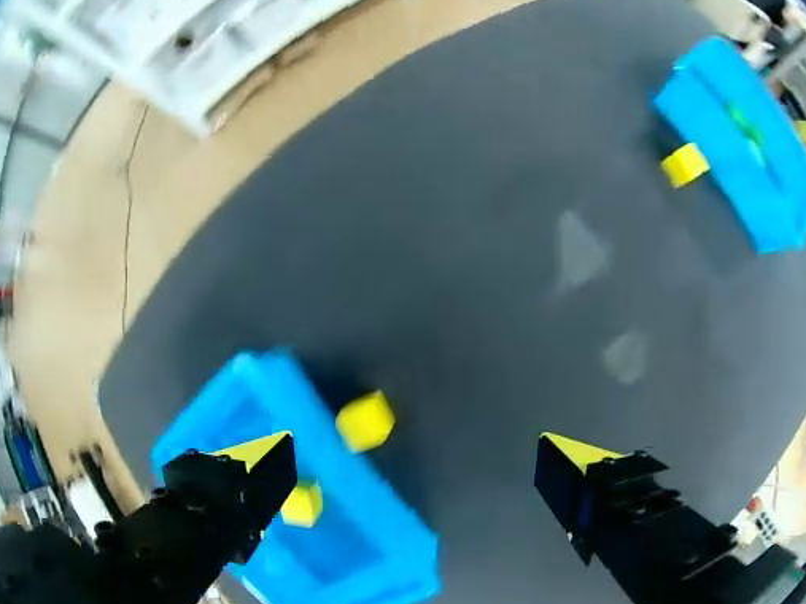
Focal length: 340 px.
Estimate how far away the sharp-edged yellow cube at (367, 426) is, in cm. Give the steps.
Physical size ≈ 3.9 cm
Endpoints: (354, 399), (377, 445)
Size in pixels = √((377 − 354)² + (445 − 399)²) = 51 px
Distance from the camera = focal length × physical size ÷ size in pixels = 340 × 3.9 ÷ 51 = 26.0 cm
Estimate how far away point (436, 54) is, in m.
0.266
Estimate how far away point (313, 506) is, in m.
0.248
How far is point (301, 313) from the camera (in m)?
0.277
